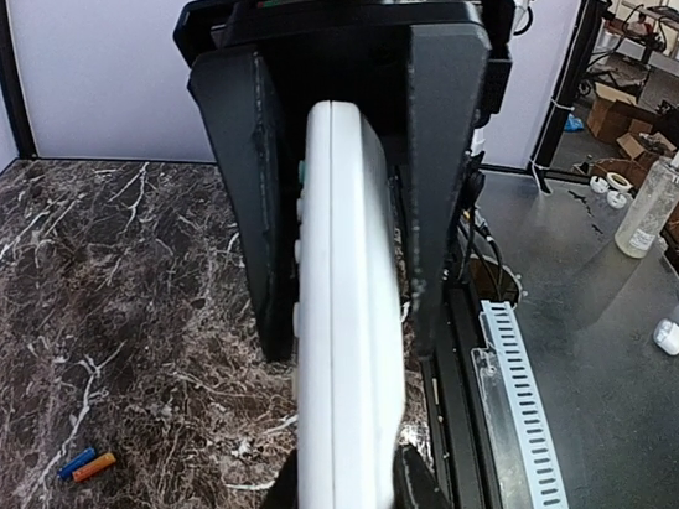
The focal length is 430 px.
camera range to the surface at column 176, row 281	47.3 centimeters
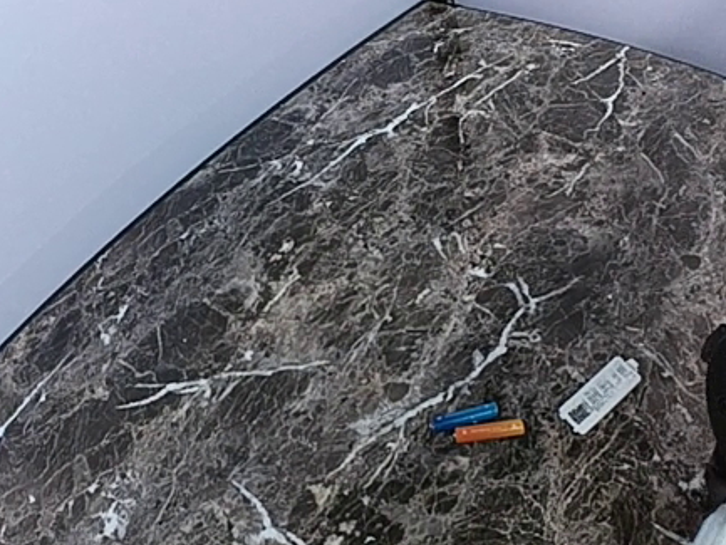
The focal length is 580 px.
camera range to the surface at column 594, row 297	39.4 centimeters
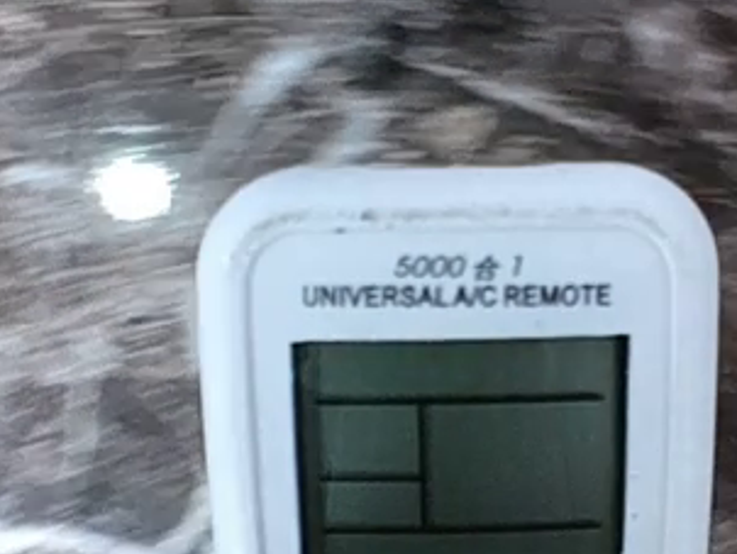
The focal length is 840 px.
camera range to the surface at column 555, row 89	12.6 centimeters
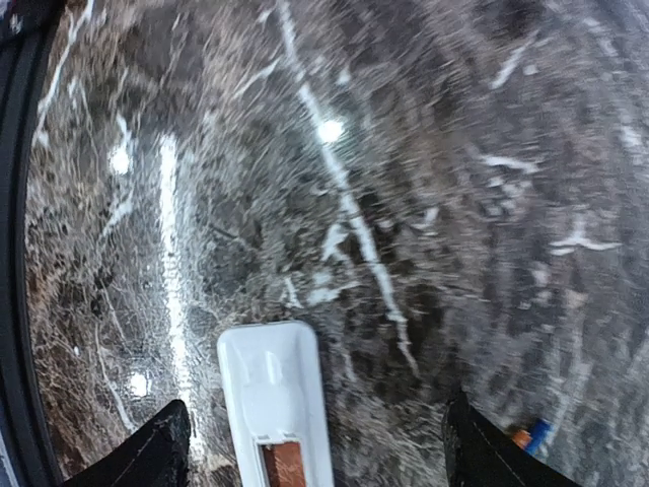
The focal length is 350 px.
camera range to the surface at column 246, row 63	18.9 centimeters
